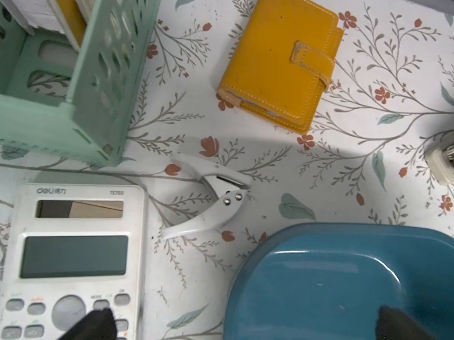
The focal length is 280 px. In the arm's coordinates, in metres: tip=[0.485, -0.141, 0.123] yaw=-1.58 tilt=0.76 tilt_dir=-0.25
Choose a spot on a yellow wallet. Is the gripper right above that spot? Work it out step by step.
Yellow wallet: pixel (276, 78)
Where the gripper would land: (208, 283)
Gap right in the picture ≈ 0.046 m
Gap up in the picture ≈ 0.139 m
Picture right, in the arm's axes = (cos(yaw), sin(yaw)) = (cos(-1.58), sin(-1.58)) = (-0.009, -1.000)
Picture up, in the arm's axes = (-sin(yaw), cos(yaw)) = (1.000, -0.009)
Move = gap right × picture right + gap up × picture up = 0.046 × (-0.009, -1.000) + 0.139 × (1.000, -0.009) = (0.139, -0.047) m
Goal = tip + move = (0.485, -0.141) + (0.139, -0.047) = (0.624, -0.188) m
Length of the move = √(0.139² + (-0.047)²) = 0.147 m
Lined up (within 0.02 m)? 0.147 ≥ 0.02, so no
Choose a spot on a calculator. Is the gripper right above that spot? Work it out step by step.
Calculator: pixel (77, 228)
Where the gripper would land: (208, 283)
Gap right in the picture ≈ -0.083 m
Gap up in the picture ≈ 0.034 m
Picture right, in the arm's axes = (cos(yaw), sin(yaw)) = (cos(-1.58), sin(-1.58)) = (-0.009, -1.000)
Picture up, in the arm's axes = (-sin(yaw), cos(yaw)) = (1.000, -0.009)
Move = gap right × picture right + gap up × picture up = -0.083 × (-0.009, -1.000) + 0.034 × (1.000, -0.009) = (0.035, 0.083) m
Goal = tip + move = (0.485, -0.141) + (0.035, 0.083) = (0.520, -0.058) m
Length of the move = √(0.035² + 0.083²) = 0.090 m
Lined up (within 0.02 m)? 0.090 ≥ 0.02, so no
